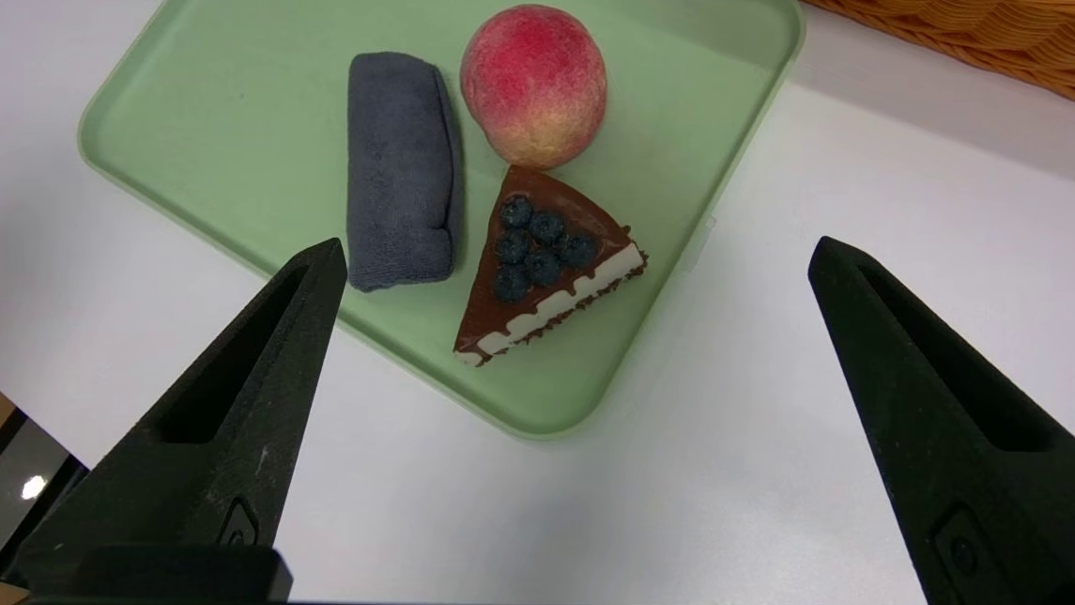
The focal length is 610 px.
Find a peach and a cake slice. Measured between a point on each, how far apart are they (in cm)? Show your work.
Peach: pixel (532, 67), depth ≈ 26.5 cm
Cake slice: pixel (561, 255), depth ≈ 26.1 cm
Offset in the image plane ≈ 8.3 cm
Depth offset = 26.5 − 26.1 = 0.4 cm
Total distance = √(offset in the image plane² + depth offset²) = √(8.3² + 0.4²) = 8.3 cm
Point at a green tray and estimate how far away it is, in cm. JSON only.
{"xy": [215, 116], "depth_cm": 38.1}
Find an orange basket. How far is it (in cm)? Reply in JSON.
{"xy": [1008, 4], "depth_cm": 24.1}
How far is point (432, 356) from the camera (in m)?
0.312
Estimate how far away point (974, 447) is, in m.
0.070
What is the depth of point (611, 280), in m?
0.287
